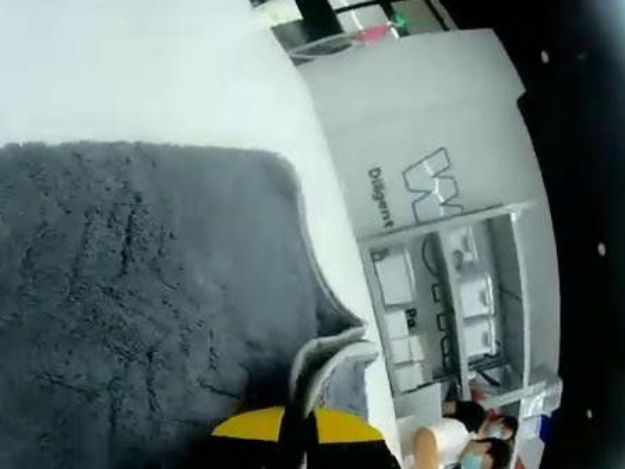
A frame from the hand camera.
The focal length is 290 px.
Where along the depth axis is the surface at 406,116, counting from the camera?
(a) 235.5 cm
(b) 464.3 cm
a
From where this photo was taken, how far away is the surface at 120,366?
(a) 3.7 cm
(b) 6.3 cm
b
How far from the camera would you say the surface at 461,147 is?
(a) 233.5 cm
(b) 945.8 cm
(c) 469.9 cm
a
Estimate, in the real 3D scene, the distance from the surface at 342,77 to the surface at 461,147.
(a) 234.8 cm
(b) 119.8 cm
b
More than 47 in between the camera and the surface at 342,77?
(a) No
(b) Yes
b
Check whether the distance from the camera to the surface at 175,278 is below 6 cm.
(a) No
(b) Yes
a
